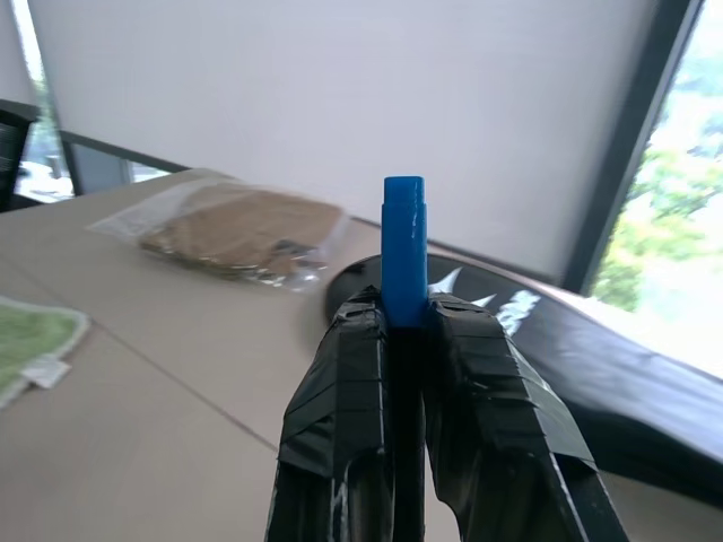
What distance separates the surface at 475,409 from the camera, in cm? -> 6.0cm
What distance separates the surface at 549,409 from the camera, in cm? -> 6.1cm
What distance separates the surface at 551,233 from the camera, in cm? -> 74.7cm
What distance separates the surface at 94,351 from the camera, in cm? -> 36.3cm
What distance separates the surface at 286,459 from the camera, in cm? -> 5.7cm
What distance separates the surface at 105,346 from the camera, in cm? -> 37.0cm
